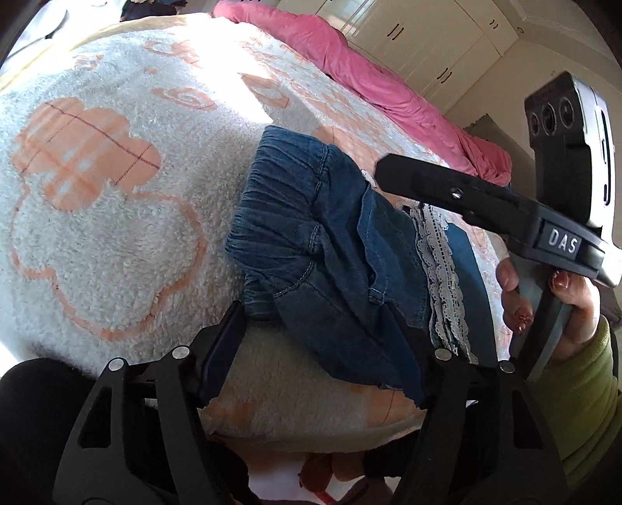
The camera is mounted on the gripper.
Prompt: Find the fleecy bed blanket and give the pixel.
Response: (116, 213)

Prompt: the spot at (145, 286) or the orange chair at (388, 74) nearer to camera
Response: No orange chair in this image.

